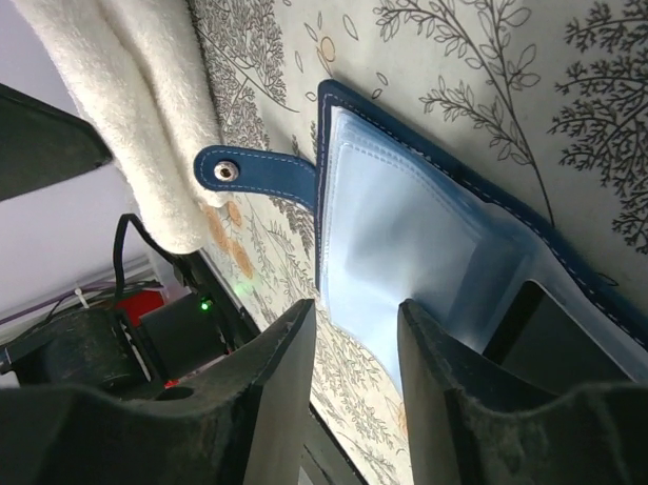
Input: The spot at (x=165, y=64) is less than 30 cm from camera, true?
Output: yes
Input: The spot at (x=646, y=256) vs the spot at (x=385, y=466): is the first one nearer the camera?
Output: yes
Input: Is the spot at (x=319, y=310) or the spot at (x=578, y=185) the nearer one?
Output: the spot at (x=578, y=185)
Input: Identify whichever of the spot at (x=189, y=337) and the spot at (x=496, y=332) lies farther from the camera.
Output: the spot at (x=189, y=337)
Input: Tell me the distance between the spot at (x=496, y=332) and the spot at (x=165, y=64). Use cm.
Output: 19.0 cm
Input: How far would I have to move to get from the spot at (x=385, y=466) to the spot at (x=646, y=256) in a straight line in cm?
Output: 20.5 cm
